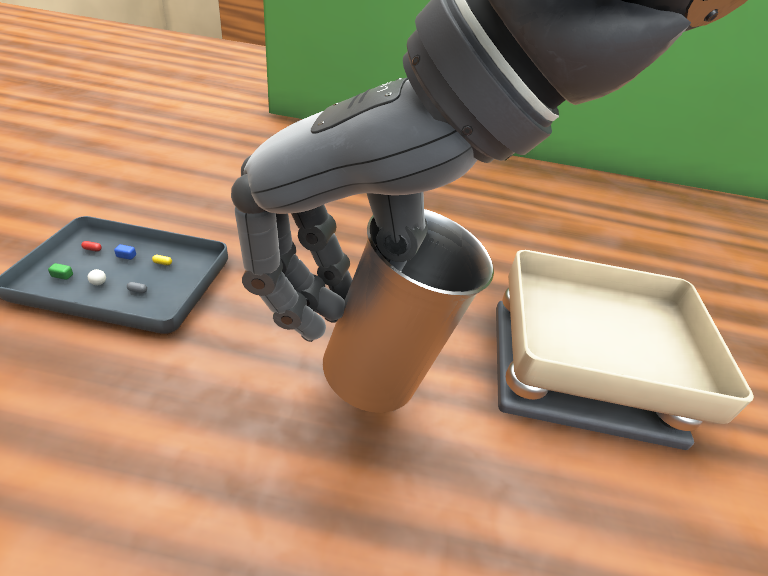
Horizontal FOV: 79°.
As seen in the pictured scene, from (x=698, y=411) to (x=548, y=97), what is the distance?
26.1 centimetres

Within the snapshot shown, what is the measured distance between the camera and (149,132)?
0.64 metres

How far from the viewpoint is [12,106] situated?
0.65 m

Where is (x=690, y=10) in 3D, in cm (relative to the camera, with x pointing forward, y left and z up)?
(13.3, -8.7, 7.9)

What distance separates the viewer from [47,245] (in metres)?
0.41

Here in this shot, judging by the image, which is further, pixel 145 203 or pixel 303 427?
pixel 145 203

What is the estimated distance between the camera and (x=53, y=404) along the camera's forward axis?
1.023 feet

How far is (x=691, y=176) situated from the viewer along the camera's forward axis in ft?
2.25

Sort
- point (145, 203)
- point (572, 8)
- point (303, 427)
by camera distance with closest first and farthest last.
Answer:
1. point (572, 8)
2. point (303, 427)
3. point (145, 203)

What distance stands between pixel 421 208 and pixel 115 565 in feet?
0.81

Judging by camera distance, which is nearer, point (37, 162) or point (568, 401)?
point (568, 401)

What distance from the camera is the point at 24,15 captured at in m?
1.00

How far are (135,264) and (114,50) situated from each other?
2.275ft

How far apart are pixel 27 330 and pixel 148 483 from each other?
174mm

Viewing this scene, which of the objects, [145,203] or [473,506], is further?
[145,203]

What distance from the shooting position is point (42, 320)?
0.37 meters

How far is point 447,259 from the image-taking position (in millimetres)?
282

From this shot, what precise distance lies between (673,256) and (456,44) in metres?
0.50

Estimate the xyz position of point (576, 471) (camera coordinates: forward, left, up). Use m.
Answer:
(0.316, -0.130, -0.124)

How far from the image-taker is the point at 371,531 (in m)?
0.27

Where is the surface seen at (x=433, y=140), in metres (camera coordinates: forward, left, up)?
(0.165, -0.017, 0.052)

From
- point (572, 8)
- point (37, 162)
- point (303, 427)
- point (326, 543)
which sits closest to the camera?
point (572, 8)

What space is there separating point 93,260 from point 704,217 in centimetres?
72.2
